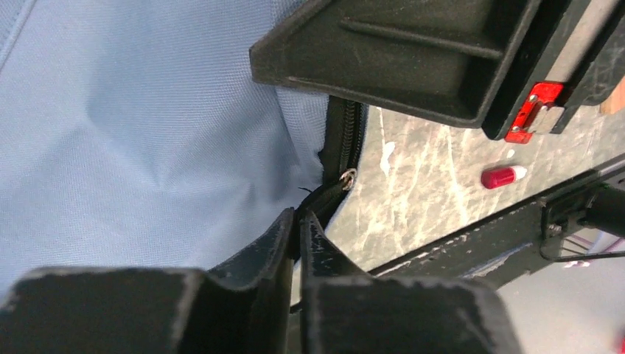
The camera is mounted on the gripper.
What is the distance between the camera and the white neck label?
No white neck label in view, so I can't say.
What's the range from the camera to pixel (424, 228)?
35.7 cm
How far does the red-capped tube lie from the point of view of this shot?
35.5 cm
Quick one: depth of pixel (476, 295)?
3.3 cm
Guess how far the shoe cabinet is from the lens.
I can't tell, because I don't see any shoe cabinet.
